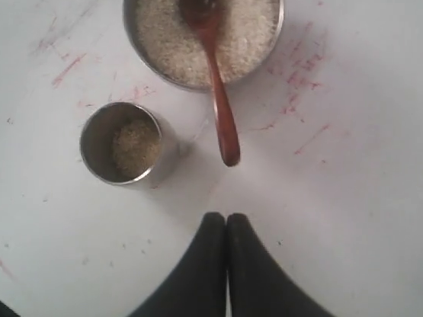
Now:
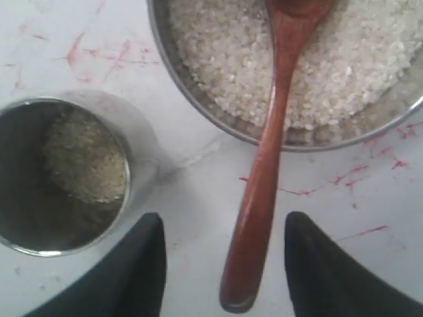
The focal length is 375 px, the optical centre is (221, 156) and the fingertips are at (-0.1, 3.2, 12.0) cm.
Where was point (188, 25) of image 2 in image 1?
[157, 54]
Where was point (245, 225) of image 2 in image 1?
[219, 119]
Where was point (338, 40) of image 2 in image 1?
[234, 29]
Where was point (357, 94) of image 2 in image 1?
[255, 50]
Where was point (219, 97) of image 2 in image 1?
[188, 81]
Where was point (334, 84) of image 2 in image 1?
[242, 50]
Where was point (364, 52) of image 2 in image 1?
[248, 29]
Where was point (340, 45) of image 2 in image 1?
[236, 31]
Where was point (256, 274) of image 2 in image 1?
[236, 143]
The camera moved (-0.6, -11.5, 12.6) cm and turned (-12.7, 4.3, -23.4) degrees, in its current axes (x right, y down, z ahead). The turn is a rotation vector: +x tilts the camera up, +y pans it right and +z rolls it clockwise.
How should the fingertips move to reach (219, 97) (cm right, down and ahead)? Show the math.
Same point in image 1: (188, 81)
Lens distortion: small
With the camera's turn undone = (188, 81) rotated by (12.7, -4.3, 23.4) degrees = (210, -23)
Shift in y = -23 − 97 = -120 px
Pixels from centre = -23 − 156 = -179 px
Depth = (focal length × move down − pixels from centre × move ahead) ÷ shift = (375 × (-11.5) − (-179) × 12.6) ÷ (-120) = (-4312.5 − (-2255.4)) ÷ (-120) = -2057.1 ÷ (-120) = 17.1 cm
Right of the camera = (x − centre x) × depth ÷ focal length = (219 − 221) × 17.1 ÷ 375 = -0.1 cm
Down from the camera = (y − centre y) × depth ÷ focal length = (97 − 156) × 17.1 ÷ 375 = -2.7 cm
Offset = (right, down, depth) − fingertips = (-0.1, -2.7, 17.1) − (-0.1, 3.2, 12.0) = (0.0, -5.9, 5.1) cm
Is that point where the fingertips would close? no
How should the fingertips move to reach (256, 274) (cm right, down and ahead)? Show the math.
Same point in image 1: (236, 143)
Lens distortion: small
With the camera's turn undone = (236, 143) rotated by (12.7, -4.3, 23.4) degrees = (230, 62)
Shift in y = 62 − 274 = -212 px
Pixels from centre = 62 − 156 = -94 px
Depth = (focal length × move down − pixels from centre × move ahead) ÷ shift = (375 × (-11.5) − (-94) × 12.6) ÷ (-212) = (-4312.5 − (-1184.4)) ÷ (-212) = -3128.1 ÷ (-212) = 14.8 cm
Right of the camera = (x − centre x) × depth ÷ focal length = (256 − 221) × 14.8 ÷ 375 = 1.4 cm
Down from the camera = (y − centre y) × depth ÷ focal length = (274 − 156) × 14.8 ÷ 375 = 4.7 cm
Offset = (right, down, depth) − fingertips = (1.4, 4.7, 14.8) − (-0.1, 3.2, 12.0) = (1.5, 1.5, 2.8) cm
Is that point where the fingertips would close? no
